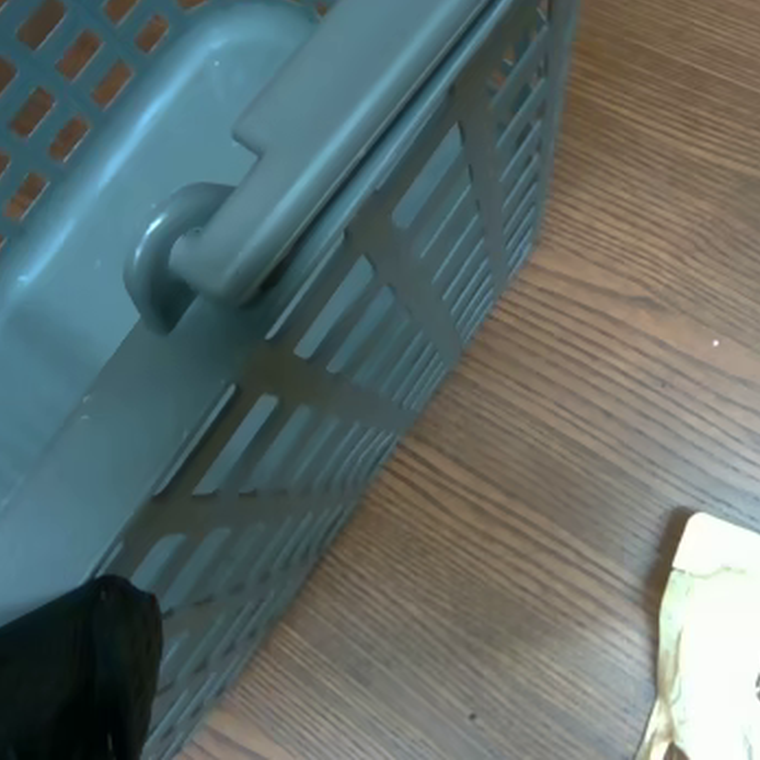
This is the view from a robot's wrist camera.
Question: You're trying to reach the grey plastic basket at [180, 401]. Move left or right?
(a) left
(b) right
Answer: (a)

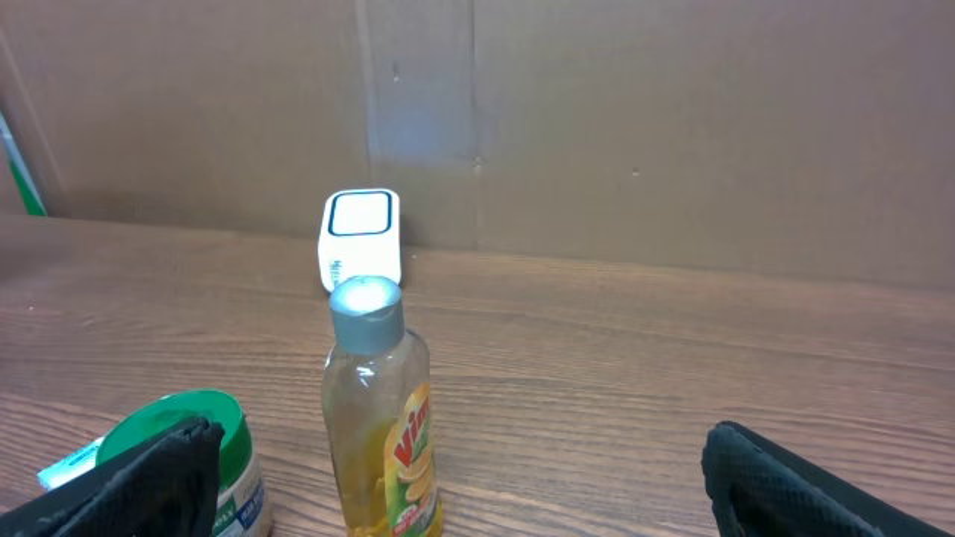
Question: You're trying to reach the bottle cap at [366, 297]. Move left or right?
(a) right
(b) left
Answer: (b)

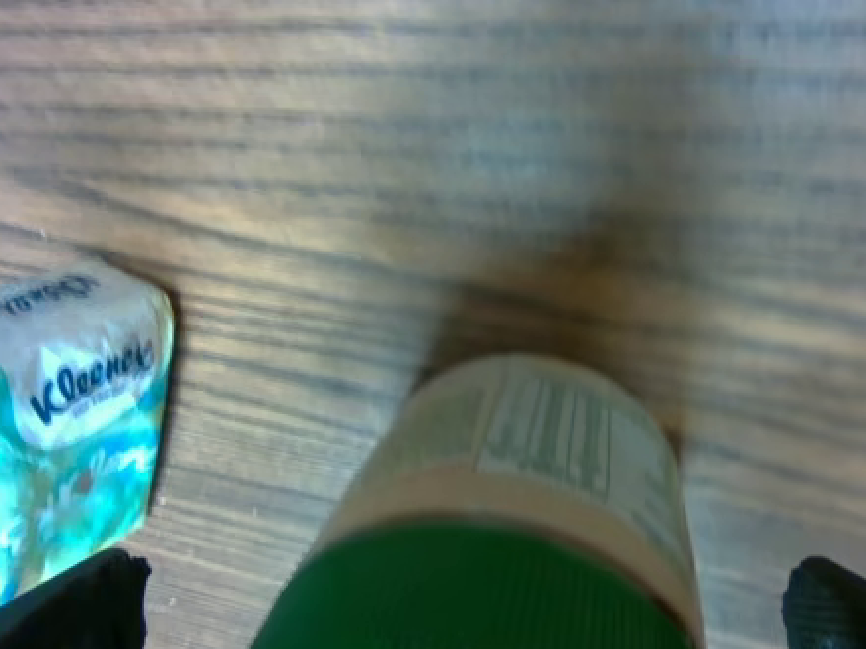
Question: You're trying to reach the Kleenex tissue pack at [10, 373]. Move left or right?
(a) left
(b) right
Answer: (a)

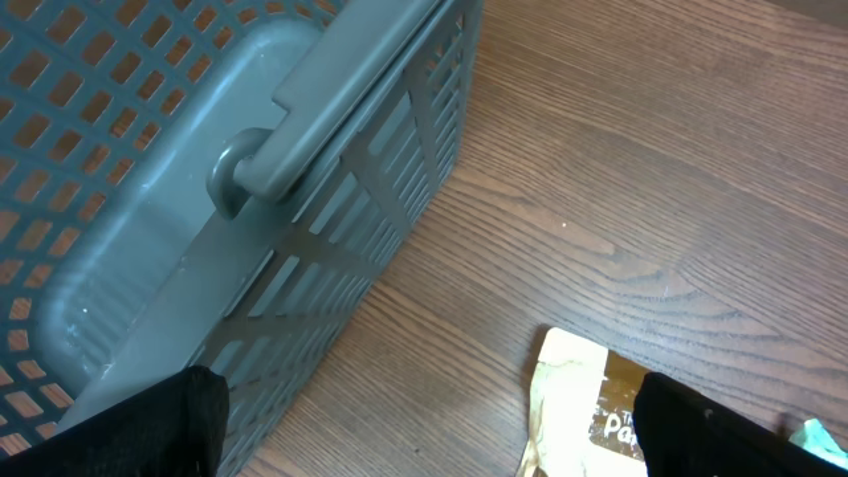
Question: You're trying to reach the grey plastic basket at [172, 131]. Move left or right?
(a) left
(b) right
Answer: (a)

